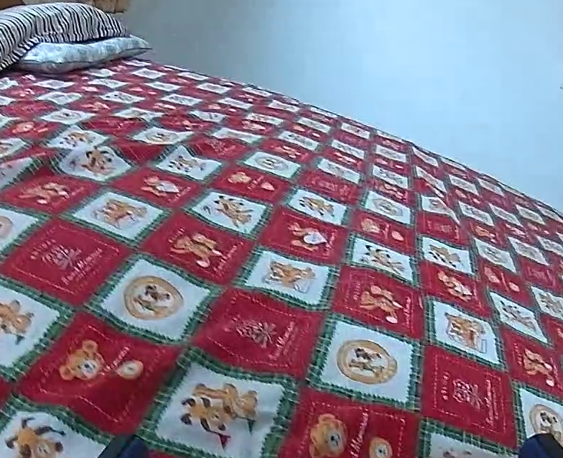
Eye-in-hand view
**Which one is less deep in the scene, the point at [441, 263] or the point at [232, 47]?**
The point at [441, 263] is closest.

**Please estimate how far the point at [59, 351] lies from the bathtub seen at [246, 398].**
I don't see any bathtub in this image.

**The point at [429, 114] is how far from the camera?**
That's 1966 millimetres.

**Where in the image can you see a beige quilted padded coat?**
I can't answer that: there isn't a beige quilted padded coat in the photo.

